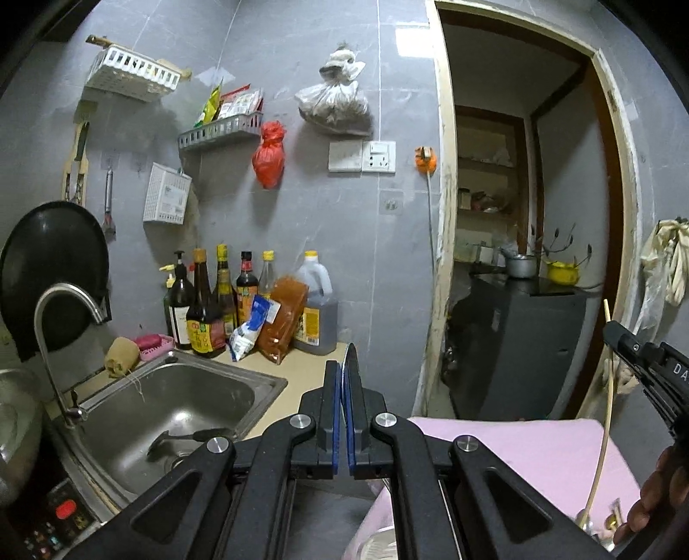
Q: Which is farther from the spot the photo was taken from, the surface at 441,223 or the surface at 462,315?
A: surface at 462,315
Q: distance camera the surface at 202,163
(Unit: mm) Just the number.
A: 716
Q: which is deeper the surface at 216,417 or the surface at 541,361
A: surface at 541,361
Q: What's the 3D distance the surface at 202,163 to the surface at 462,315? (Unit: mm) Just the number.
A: 1586
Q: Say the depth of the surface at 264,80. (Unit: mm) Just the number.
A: 600
